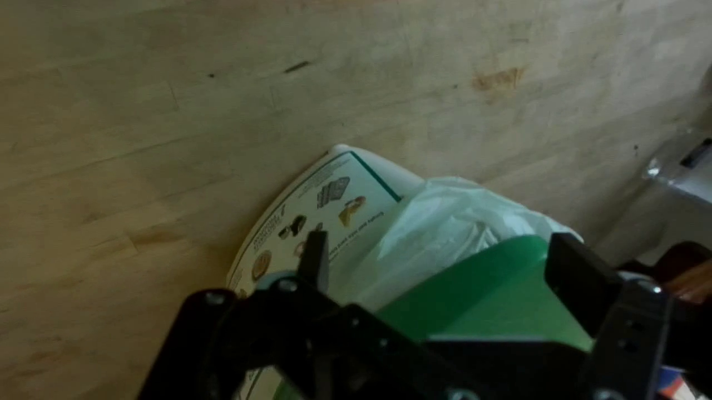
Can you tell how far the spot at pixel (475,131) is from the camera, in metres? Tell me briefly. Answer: Looks like 0.454 m.
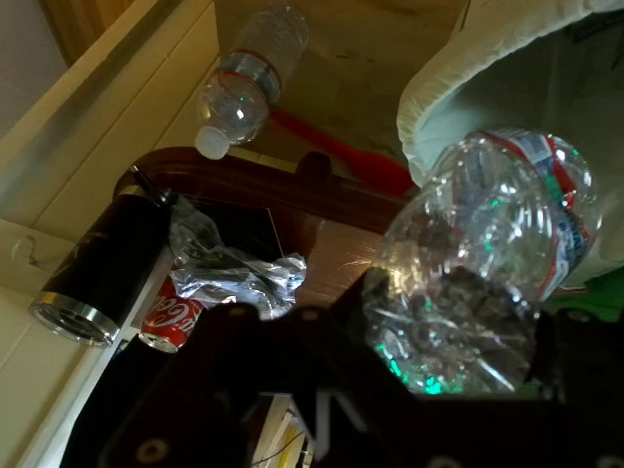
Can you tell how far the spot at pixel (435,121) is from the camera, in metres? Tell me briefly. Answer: Looks like 0.311 m.
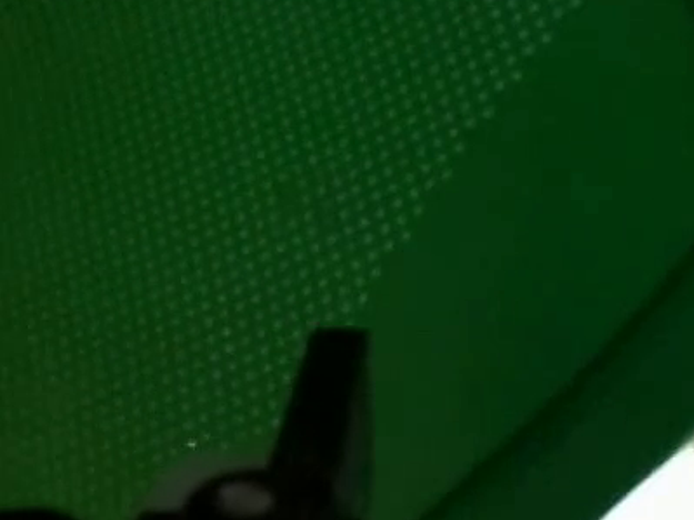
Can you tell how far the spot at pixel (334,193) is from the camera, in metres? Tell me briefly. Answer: Looks like 0.202 m.
